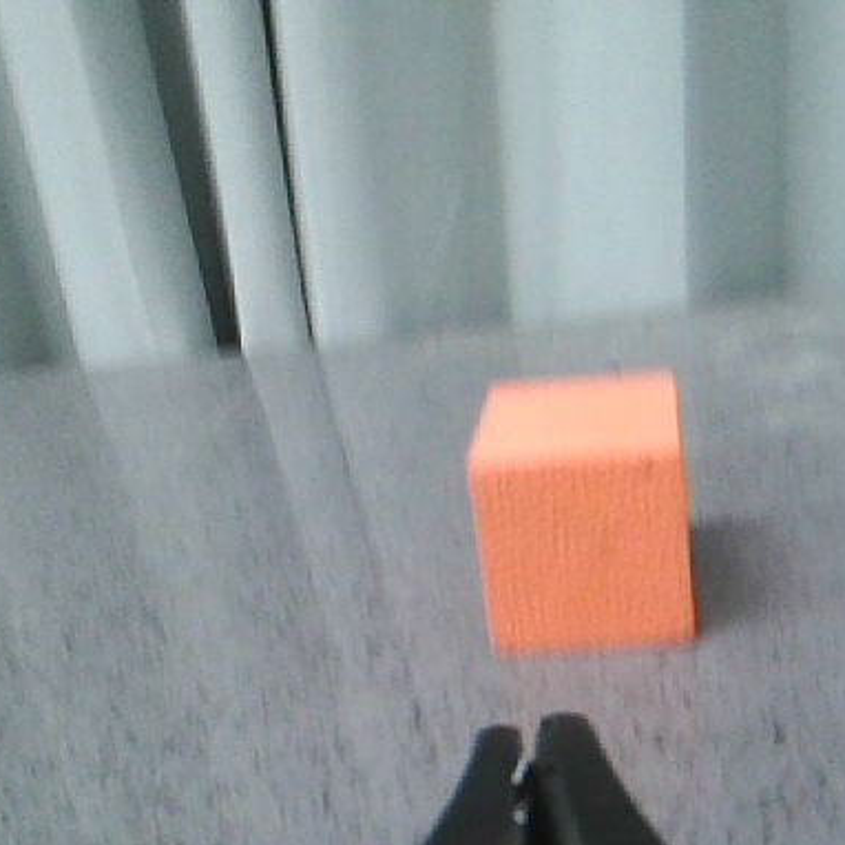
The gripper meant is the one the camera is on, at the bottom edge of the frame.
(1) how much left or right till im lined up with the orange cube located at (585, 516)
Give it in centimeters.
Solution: Right by 1.1 centimeters.
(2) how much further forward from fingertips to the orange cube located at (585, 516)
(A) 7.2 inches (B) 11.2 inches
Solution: A
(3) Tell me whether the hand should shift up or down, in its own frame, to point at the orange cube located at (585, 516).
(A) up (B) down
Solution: B
